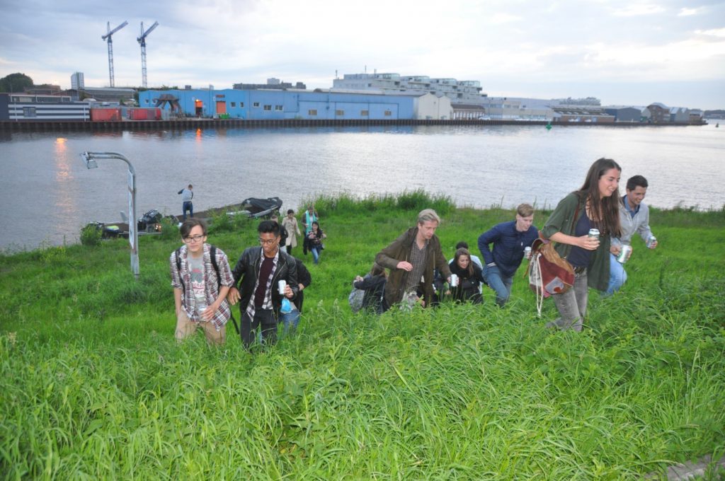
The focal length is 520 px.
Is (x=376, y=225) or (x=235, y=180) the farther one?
(x=235, y=180)

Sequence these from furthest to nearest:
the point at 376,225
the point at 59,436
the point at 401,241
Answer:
1. the point at 376,225
2. the point at 401,241
3. the point at 59,436

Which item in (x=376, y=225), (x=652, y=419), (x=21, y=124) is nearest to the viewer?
(x=652, y=419)

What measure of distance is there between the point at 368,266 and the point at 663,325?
735 cm

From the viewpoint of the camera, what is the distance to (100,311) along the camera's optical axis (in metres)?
9.09

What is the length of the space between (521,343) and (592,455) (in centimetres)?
141

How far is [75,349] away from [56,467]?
1.78 metres

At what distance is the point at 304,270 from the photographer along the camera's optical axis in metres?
5.81

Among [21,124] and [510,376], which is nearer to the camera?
[510,376]

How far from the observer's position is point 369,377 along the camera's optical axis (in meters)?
3.95

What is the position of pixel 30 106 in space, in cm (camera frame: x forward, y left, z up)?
(7875, 5051, 2043)

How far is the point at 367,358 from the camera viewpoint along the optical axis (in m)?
4.27

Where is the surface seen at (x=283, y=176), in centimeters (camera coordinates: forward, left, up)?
(4247, 648, 526)

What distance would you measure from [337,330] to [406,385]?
1531 mm

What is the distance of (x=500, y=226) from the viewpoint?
23.6ft

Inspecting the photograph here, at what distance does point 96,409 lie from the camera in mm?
3412

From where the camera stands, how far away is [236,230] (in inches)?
734

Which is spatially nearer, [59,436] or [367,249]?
[59,436]

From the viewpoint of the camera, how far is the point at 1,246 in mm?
20531

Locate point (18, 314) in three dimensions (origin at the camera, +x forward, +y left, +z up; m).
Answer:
(8.86, 5.90, -1.27)

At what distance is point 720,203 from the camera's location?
33.0m

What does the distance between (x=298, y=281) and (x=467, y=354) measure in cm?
218

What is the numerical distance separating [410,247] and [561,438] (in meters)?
3.15
